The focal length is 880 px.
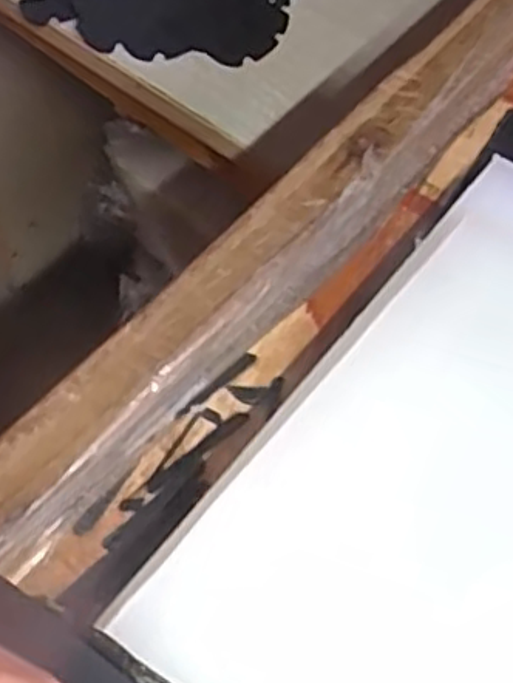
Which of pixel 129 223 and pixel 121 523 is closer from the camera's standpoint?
pixel 121 523

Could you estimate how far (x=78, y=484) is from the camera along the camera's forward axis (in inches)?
12.92

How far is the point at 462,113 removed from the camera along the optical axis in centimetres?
44.0

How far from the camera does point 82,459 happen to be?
0.32m

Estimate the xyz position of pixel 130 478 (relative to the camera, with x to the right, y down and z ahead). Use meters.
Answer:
(-0.049, 0.052, 0.346)

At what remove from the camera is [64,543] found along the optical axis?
0.33m

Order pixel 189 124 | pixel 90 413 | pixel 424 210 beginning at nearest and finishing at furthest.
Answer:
pixel 90 413 → pixel 424 210 → pixel 189 124

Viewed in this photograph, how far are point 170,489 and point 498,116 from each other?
26.2cm

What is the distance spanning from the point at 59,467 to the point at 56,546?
0.03 meters

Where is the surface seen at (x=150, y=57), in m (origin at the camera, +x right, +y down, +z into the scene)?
(-0.088, -0.236, 0.715)

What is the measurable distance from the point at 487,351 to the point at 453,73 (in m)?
0.16

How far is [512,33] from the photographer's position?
0.46m

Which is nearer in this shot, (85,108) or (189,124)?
(189,124)

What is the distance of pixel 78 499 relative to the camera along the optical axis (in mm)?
332

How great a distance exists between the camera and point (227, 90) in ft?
2.31

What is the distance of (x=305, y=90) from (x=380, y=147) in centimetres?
33.8

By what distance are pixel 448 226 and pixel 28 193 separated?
1000 mm

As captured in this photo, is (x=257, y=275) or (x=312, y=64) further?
(x=312, y=64)

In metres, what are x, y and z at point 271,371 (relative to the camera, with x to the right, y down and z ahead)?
(0.006, 0.012, 0.372)

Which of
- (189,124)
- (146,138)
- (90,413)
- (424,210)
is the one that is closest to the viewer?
(90,413)

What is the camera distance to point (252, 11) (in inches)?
29.94

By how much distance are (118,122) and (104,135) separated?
3.6 cm

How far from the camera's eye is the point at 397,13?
30.46 inches
